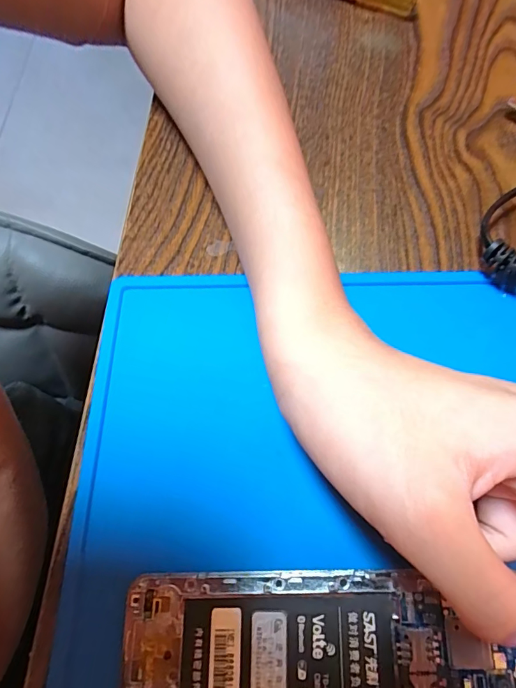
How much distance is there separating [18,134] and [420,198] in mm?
1680

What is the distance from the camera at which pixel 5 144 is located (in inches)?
61.55

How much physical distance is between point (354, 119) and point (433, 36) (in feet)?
0.269

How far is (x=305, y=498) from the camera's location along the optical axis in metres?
0.163

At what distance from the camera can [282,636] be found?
13.7 centimetres

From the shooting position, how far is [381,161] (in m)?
0.231

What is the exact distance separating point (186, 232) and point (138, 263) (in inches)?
1.13

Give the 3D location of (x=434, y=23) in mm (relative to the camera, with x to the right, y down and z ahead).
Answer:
(107, -188, 276)

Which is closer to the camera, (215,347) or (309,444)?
(309,444)

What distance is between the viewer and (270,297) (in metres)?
0.148

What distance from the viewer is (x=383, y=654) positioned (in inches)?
5.13

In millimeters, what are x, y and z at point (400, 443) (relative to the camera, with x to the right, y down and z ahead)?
(38, 27, 108)

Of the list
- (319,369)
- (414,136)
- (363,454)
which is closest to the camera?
(363,454)

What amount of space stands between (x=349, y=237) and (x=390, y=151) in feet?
0.188

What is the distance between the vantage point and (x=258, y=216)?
161mm

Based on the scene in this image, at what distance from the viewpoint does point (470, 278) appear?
191 millimetres

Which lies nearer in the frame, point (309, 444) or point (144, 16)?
point (309, 444)

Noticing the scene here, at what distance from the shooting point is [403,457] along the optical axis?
106 millimetres

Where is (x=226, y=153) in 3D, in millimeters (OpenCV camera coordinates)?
(-11, -73, 183)

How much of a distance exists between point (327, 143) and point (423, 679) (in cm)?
24.5

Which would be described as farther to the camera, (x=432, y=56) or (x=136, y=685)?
(x=432, y=56)

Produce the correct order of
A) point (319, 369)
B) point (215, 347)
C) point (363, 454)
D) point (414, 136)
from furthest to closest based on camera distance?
point (414, 136)
point (215, 347)
point (319, 369)
point (363, 454)

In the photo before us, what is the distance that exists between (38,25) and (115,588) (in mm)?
251
